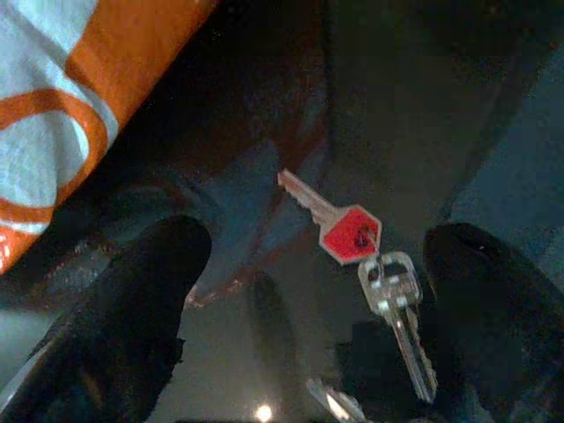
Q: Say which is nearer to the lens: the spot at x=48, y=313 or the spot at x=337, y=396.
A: the spot at x=337, y=396
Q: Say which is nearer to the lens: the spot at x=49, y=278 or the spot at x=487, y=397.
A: the spot at x=487, y=397
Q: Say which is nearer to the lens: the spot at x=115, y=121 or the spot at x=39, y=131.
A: the spot at x=39, y=131
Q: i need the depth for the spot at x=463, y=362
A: 0.077 m
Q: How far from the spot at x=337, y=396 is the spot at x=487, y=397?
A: 0.060 m
